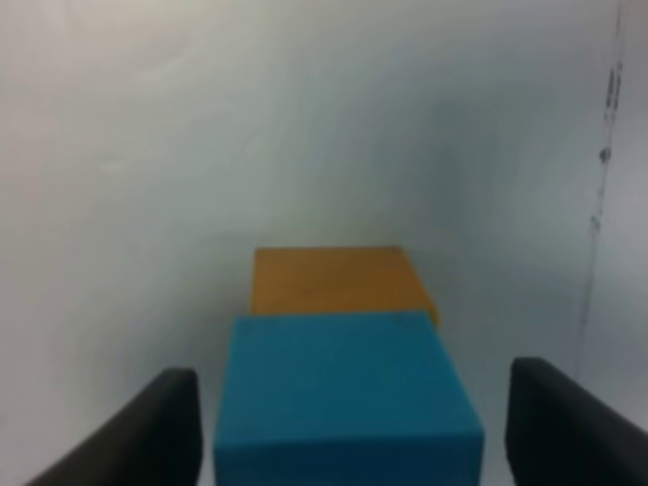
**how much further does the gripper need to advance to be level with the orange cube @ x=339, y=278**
about 0.042 m

